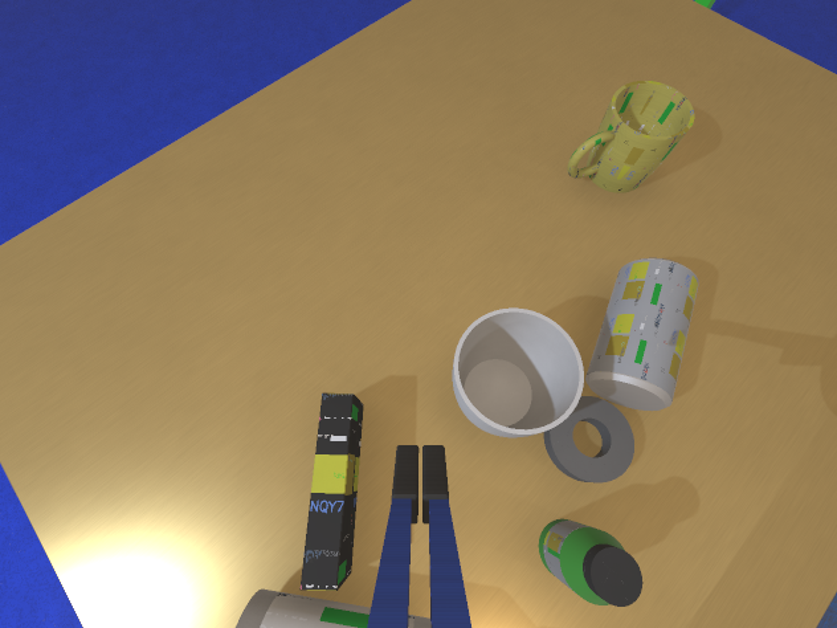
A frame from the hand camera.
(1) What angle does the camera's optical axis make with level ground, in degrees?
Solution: 68 deg
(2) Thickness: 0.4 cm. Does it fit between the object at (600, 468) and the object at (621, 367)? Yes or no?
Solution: yes
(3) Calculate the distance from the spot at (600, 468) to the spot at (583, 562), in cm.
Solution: 9.3 cm
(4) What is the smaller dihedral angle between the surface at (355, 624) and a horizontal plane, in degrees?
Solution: 60 deg
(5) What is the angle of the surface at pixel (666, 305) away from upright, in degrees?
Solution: 89 deg
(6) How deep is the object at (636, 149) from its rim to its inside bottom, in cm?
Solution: 7.9 cm
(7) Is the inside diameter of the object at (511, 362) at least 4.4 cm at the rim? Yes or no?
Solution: yes
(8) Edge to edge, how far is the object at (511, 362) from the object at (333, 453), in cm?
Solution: 7.9 cm
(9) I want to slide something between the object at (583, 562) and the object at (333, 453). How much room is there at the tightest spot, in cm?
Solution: 14.9 cm
